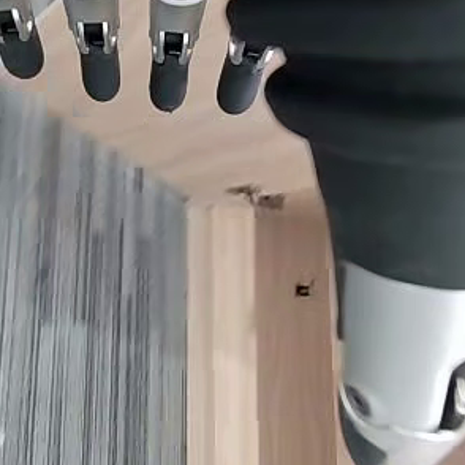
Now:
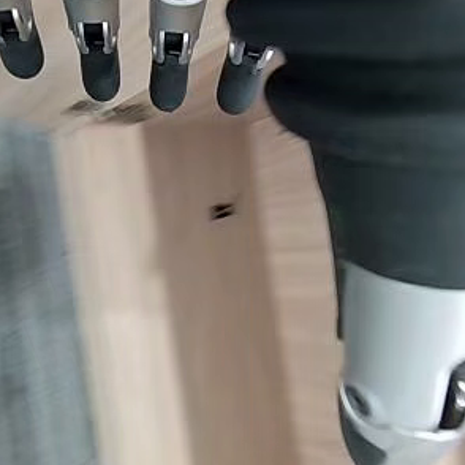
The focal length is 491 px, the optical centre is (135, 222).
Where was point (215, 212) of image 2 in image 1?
[299, 290]
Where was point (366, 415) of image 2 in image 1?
on the gripper
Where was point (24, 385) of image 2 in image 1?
[143, 400]
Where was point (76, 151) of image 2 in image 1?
[208, 219]
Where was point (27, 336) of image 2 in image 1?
[151, 360]
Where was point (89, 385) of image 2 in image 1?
[188, 412]
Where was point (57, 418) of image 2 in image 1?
[161, 436]
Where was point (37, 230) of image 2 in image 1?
[169, 274]
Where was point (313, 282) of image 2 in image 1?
hidden
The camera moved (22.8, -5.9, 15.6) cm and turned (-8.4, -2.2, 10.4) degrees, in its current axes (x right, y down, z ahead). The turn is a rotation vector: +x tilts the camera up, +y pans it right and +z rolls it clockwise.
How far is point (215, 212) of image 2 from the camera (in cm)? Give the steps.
In image 1: (299, 290)
Lens distortion: small
With the camera's turn undone = (299, 290) rotated by (8.4, 2.2, -10.4) degrees = (322, 186)
Parallax in x = 322 − 215 = 107 px
Pixels from centre = 322 − 135 = 187 px
Depth = (focal length × move right − pixels from centre × move ahead) ÷ parallax = (491 × 22.8 − 187 × 15.6) ÷ 107 = (11194.8 − 2917.2) ÷ 107 = 8277.6 ÷ 107 = 77.4 cm
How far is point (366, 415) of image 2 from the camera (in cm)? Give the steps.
In image 1: it moves with the camera, so can't triangulate
Depth ≈ 8.2 cm
